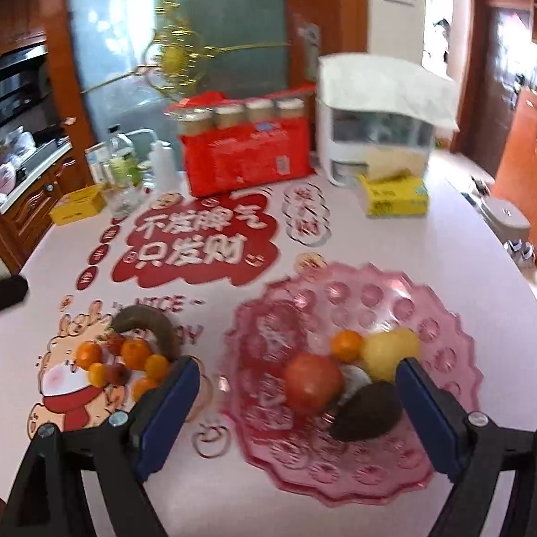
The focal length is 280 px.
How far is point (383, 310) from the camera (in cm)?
34.9
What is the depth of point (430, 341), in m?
0.311
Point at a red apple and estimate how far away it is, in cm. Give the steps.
Location: (313, 384)
Opposite edges: (282, 379), (342, 390)
Size in the image = sqrt((342 - 282)**2 + (390 - 379)**2) = 61 px
True size ~ 6.0 cm
Depth = focal length * true size / size in the image = 280 * 6.0 / 61 = 27.5 cm
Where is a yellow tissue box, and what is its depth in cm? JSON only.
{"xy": [396, 195], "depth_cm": 50.6}
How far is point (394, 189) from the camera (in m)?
0.512
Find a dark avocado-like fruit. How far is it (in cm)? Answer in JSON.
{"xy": [366, 411], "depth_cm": 24.8}
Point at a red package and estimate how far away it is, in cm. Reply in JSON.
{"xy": [250, 158], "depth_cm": 56.8}
